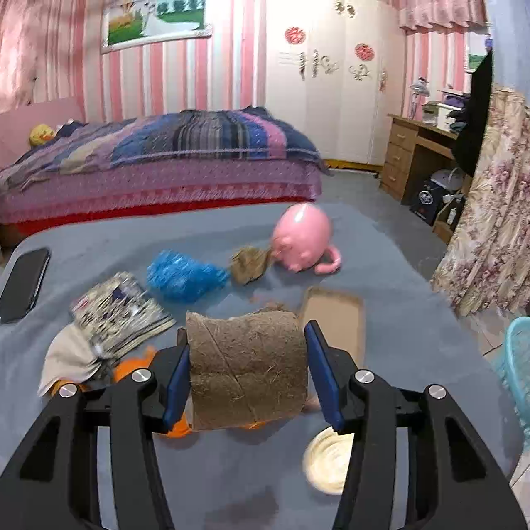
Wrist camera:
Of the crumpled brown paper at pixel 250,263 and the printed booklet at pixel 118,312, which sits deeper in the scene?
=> crumpled brown paper
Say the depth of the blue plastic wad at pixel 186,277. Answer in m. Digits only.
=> 0.276
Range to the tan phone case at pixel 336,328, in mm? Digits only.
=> 265
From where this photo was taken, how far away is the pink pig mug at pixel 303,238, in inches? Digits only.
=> 12.6
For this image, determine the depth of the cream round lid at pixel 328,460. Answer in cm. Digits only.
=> 14.5
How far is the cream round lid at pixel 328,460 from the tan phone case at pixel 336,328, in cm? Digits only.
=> 14.7
